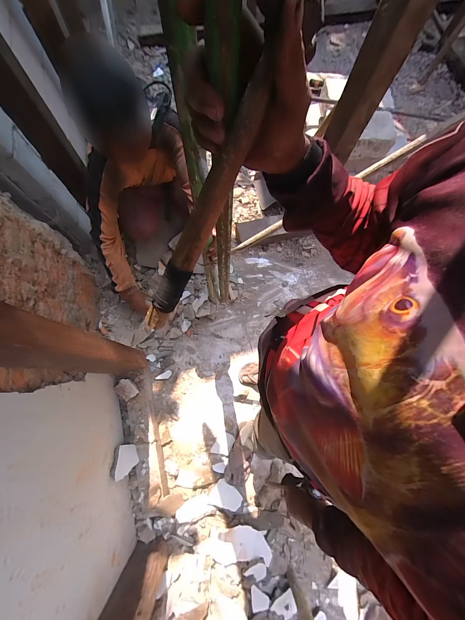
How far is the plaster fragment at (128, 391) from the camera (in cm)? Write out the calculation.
Edge pixels: (119, 380), (134, 397)
Actual size: about 9.9 cm
Apparent size = sqrt((134 - 119)^2 + (397 - 380)^2) = 23 px
Focal length: about 260 px
Distance = focal length * actual size / apparent size = 260 * 9.9 / 23 = 111.9 cm
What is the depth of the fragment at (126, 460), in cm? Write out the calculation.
Edge pixels: (126, 444), (120, 480)
Actual size: about 14.9 cm
Apparent size = sqrt((126 - 120)^2 + (480 - 444)^2) = 36 px
Distance = focal length * actual size / apparent size = 260 * 14.9 / 36 = 107.6 cm
